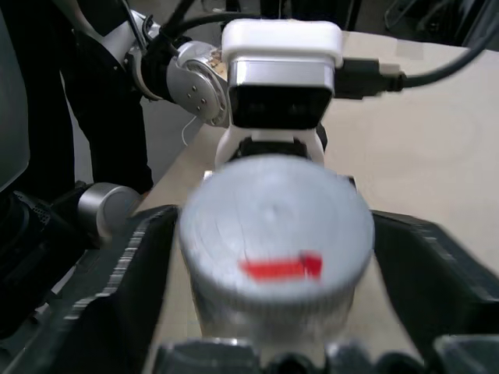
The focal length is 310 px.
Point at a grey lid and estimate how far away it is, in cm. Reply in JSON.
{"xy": [270, 208], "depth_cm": 7.8}
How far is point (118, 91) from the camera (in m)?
0.32
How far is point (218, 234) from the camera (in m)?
0.07
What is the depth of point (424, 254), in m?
0.07
